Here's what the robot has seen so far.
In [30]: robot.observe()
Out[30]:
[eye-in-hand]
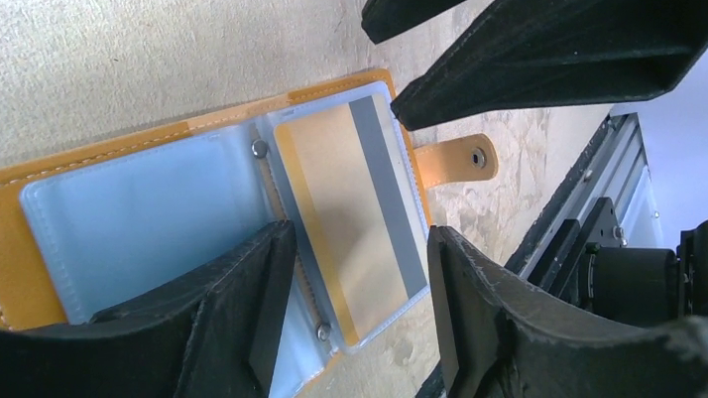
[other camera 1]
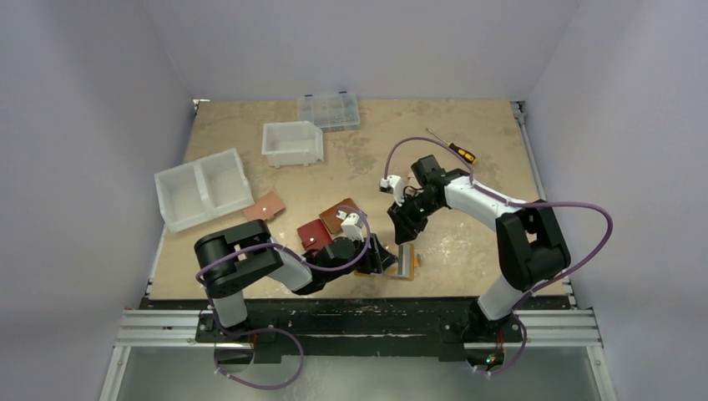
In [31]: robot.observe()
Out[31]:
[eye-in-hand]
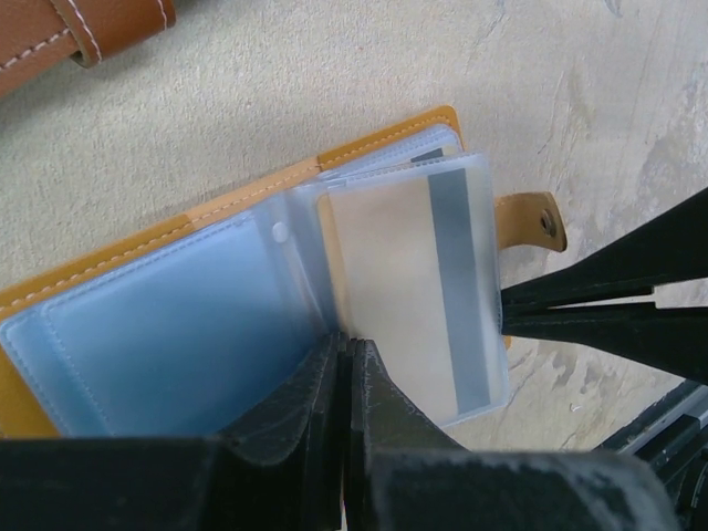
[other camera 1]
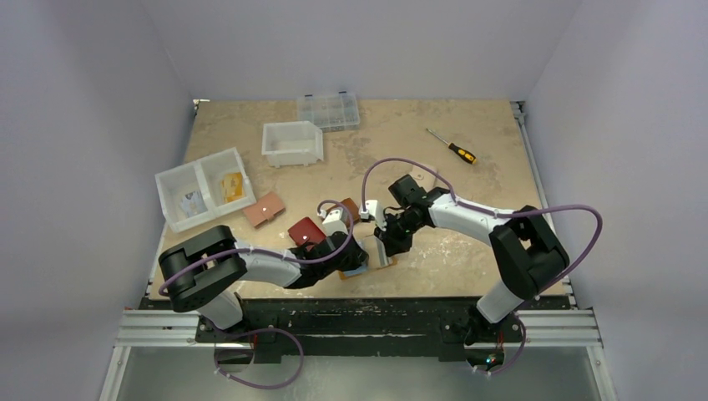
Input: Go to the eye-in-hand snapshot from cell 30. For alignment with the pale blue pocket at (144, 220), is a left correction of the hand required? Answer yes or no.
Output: yes
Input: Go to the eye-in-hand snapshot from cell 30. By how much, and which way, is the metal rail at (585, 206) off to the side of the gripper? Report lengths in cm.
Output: 19.6 cm to the right or so.
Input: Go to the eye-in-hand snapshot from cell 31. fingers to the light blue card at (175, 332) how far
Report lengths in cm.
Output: The fingertips are 5.1 cm from the light blue card at (175, 332).
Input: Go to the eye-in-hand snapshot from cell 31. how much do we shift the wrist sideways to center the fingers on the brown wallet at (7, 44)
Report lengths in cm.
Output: 5.8 cm to the left, approximately.
